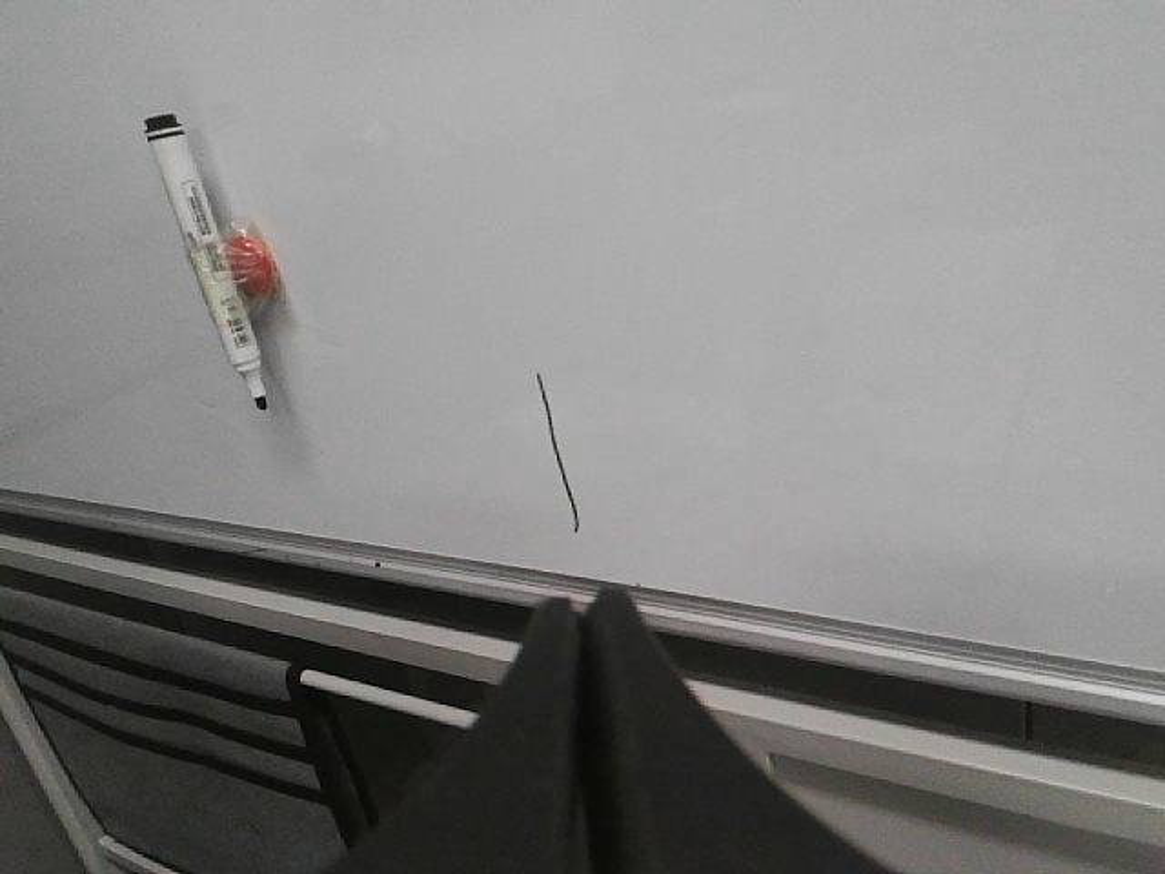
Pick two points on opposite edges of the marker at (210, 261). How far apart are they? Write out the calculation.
Physical size ≈ 13.6 cm
Edge pixels: (158, 114), (263, 408)
Size in the image = √((263 - 158)² + (408 - 114)²) = 312 px
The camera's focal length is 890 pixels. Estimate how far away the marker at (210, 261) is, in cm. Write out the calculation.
Distance = focal length · physical size / size in the image = 890 · 13.6 / 312 = 38.8 cm
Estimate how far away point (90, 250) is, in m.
0.481
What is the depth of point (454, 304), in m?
0.372
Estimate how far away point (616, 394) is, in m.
0.352
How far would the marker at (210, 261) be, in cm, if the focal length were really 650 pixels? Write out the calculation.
Distance = focal length · physical size / size in the image = 650 · 13.6 / 312 = 28.3 cm
